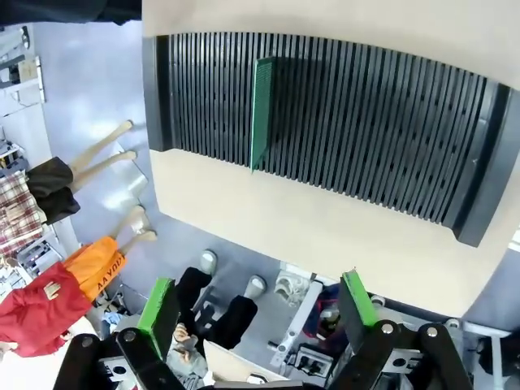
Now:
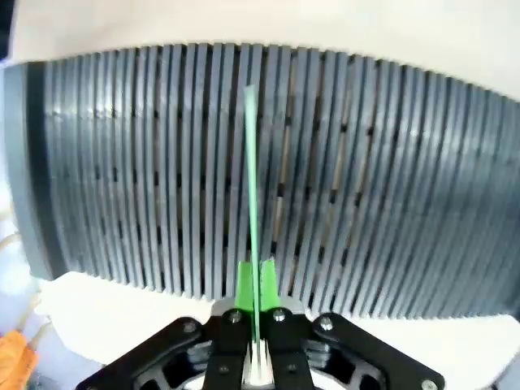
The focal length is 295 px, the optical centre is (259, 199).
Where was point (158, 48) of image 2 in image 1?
[225, 33]
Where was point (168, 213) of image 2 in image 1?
[229, 115]
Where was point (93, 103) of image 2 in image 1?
[194, 58]
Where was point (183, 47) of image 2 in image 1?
[236, 33]
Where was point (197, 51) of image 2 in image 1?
[242, 35]
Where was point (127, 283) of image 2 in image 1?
[205, 154]
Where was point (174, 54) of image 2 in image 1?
[232, 36]
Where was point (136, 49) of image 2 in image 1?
[215, 33]
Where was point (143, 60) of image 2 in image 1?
[218, 38]
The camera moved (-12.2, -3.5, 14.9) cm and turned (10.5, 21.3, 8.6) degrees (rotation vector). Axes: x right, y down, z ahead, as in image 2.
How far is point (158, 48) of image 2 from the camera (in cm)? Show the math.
Match in image 1: (225, 33)
Lens distortion: too large to triangulate
Depth ≈ 15.4 cm
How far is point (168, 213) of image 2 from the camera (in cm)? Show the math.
Match in image 1: (229, 115)
Lens distortion: small
With the camera's turn undone = (229, 115) rotated by (-10.5, -21.3, -8.6) degrees = (102, 180)
Shift in x = 102 - 168 = -66 px
Pixels from centre = 102 - 259 = -157 px
Depth = (focal length * move right - pixels from centre * move ahead) / shift = (295 * (-12.2) - (-157) * 14.9) / (-66) = (-3599 - (-2339.3)) / (-66) = -1259.7 / (-66) = 19.1 cm
